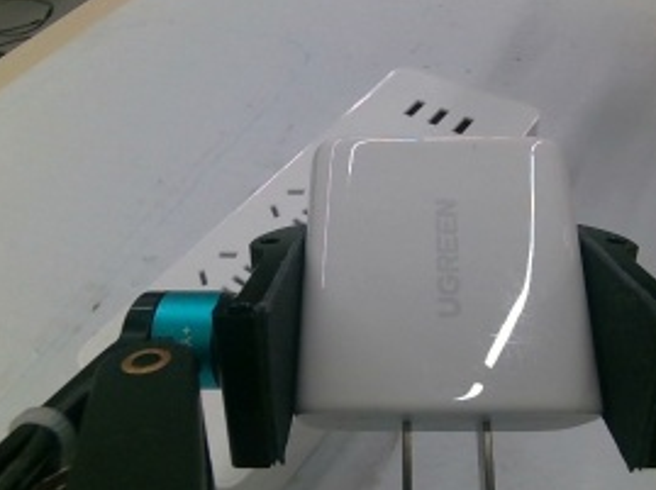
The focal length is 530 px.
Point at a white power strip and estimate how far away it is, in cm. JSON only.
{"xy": [418, 106], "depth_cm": 26.8}
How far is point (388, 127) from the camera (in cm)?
25.9
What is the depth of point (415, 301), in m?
0.093
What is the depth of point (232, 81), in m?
0.353
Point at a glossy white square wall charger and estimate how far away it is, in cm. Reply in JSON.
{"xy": [445, 342], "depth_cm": 9.0}
